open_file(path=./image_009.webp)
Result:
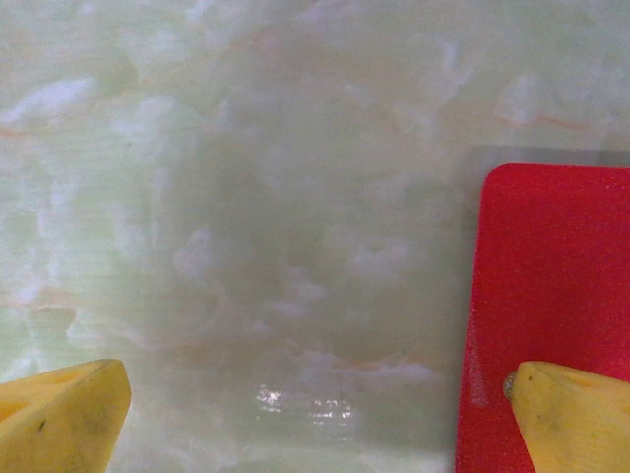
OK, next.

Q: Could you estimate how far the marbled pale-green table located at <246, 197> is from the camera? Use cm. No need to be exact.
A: ~10 cm
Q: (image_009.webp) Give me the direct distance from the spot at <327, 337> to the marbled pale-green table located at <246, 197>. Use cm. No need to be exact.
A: ~4 cm
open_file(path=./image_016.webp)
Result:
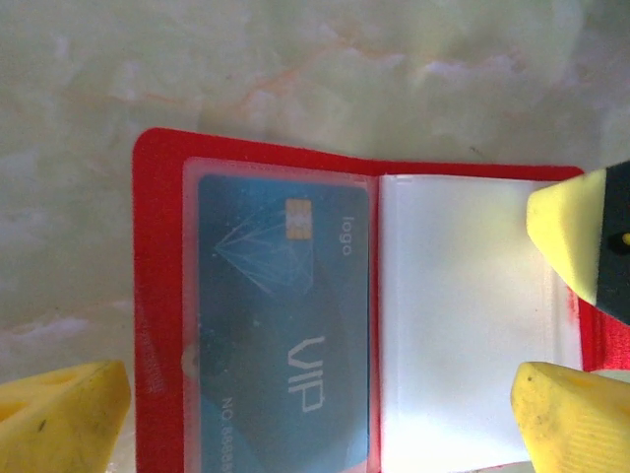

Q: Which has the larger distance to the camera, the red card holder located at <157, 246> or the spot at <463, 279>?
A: The spot at <463, 279>
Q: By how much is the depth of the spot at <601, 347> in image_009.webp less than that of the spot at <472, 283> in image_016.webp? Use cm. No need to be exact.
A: 4 cm
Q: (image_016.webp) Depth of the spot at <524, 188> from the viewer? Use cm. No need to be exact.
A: ~13 cm
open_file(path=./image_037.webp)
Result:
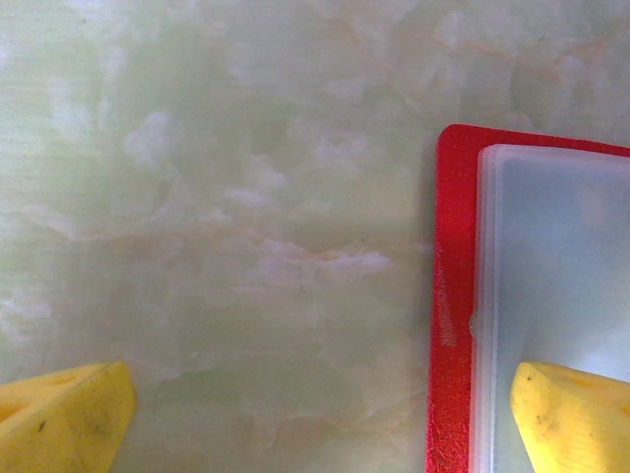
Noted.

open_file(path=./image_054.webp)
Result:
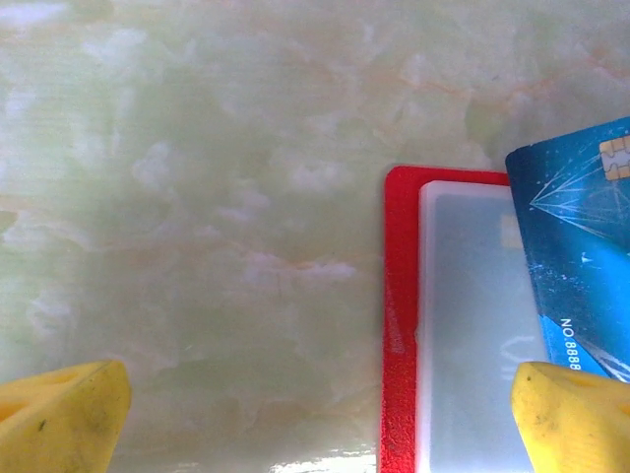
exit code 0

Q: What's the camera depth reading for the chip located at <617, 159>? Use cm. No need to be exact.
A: ~11 cm
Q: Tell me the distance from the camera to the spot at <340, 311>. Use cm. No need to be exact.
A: ~12 cm
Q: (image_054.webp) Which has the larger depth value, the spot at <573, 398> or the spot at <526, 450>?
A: The spot at <526, 450>
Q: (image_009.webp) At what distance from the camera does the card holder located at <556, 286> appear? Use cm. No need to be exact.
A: ~9 cm
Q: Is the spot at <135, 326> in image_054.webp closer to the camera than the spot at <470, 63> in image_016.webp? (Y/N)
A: Y
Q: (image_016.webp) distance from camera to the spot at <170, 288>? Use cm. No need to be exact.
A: ~9 cm
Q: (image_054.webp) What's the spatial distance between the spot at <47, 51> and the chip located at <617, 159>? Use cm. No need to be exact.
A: ~17 cm
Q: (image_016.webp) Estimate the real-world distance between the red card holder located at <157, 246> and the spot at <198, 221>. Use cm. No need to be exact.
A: ~1 cm
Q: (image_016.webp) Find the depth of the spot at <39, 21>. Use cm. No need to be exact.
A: ~11 cm
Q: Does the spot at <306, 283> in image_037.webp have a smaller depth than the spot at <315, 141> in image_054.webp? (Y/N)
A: Y
